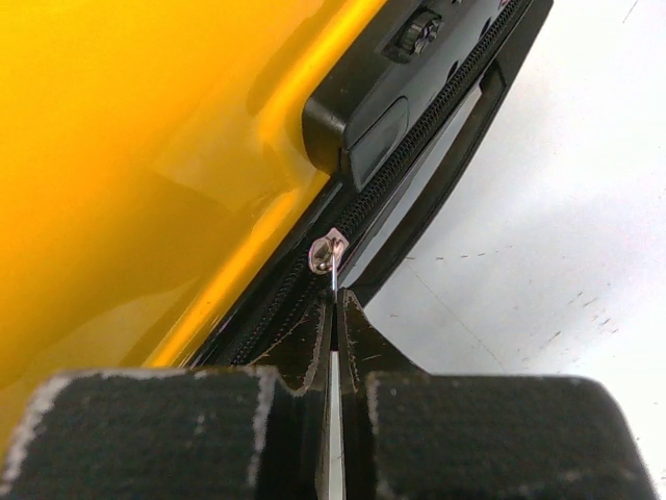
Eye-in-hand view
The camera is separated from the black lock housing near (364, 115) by 10.4 cm.
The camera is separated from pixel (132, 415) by 3.3 cm.
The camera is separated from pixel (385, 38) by 10.2 cm.
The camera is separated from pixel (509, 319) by 25.8 cm.
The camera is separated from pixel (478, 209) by 27.3 cm.
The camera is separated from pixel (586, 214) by 27.0 cm.
